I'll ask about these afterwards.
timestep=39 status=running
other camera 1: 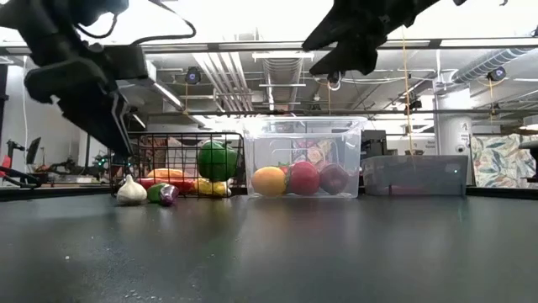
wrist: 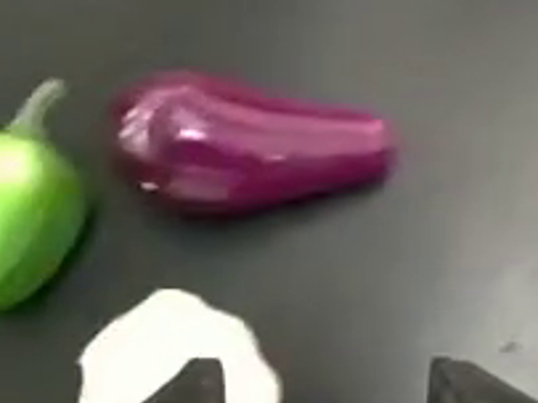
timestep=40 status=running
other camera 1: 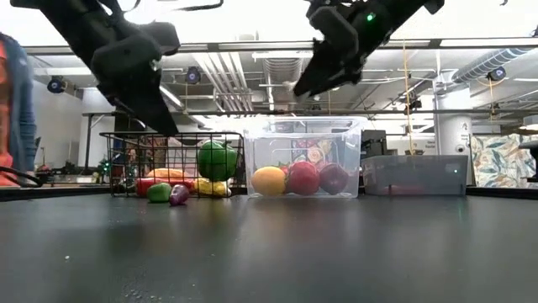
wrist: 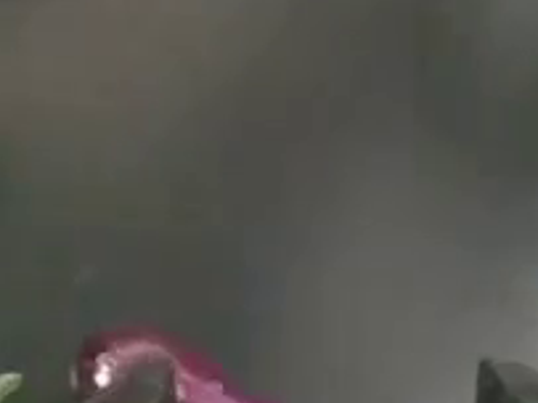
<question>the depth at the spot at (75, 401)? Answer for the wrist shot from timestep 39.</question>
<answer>~0.174 metres</answer>
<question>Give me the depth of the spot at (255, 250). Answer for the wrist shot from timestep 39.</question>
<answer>~0.179 metres</answer>
